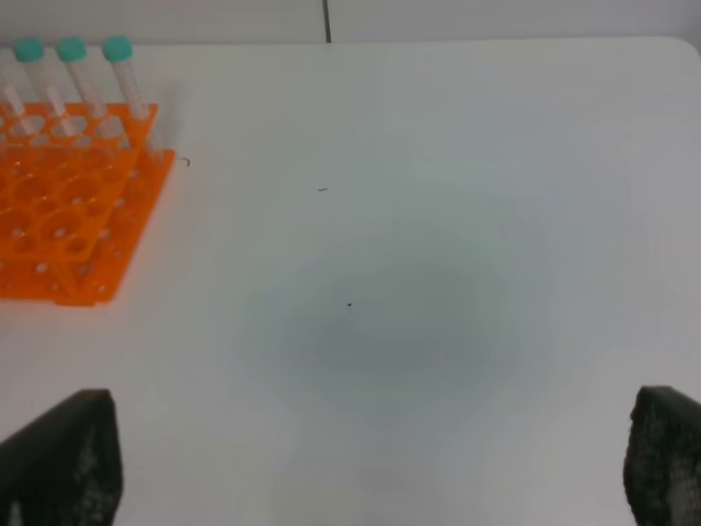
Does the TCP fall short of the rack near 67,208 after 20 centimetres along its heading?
yes
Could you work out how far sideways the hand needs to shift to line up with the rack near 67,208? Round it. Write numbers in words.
left by twenty-one centimetres
